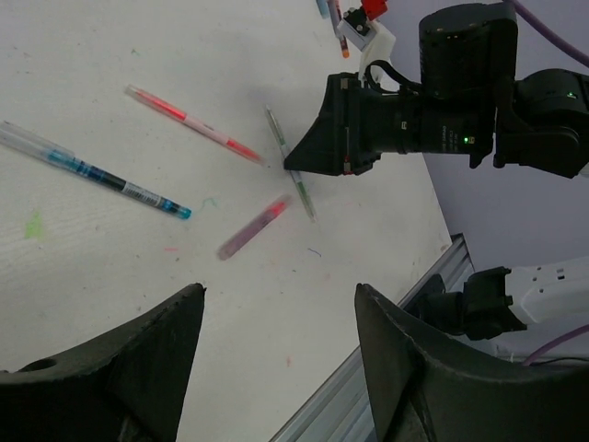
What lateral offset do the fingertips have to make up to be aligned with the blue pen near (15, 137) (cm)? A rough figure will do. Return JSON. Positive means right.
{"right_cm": -18}
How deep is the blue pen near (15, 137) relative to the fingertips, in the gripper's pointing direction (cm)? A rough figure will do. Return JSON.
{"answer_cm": 12}
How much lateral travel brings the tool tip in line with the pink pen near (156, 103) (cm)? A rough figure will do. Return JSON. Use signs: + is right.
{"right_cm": -12}
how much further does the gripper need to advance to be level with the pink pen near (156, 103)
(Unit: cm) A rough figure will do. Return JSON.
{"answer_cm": 21}
